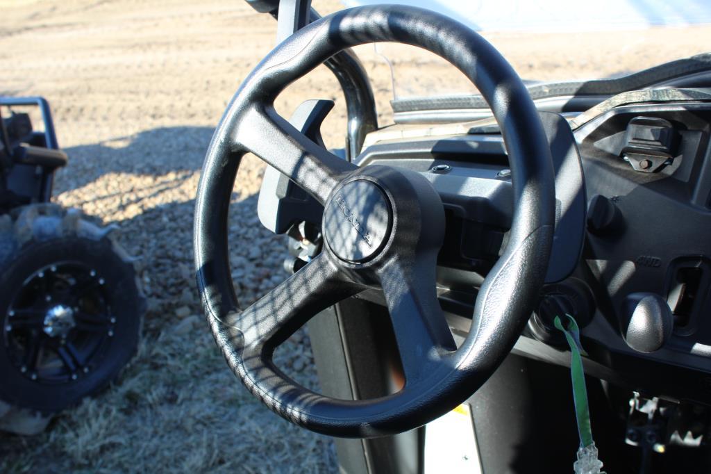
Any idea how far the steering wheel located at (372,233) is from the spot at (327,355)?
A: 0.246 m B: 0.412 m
B
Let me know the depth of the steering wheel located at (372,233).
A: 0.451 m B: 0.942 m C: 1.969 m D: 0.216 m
B
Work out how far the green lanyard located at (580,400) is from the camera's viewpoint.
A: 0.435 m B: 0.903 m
B
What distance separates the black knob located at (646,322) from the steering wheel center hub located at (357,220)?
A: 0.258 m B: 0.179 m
A
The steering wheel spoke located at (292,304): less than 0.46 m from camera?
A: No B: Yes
A
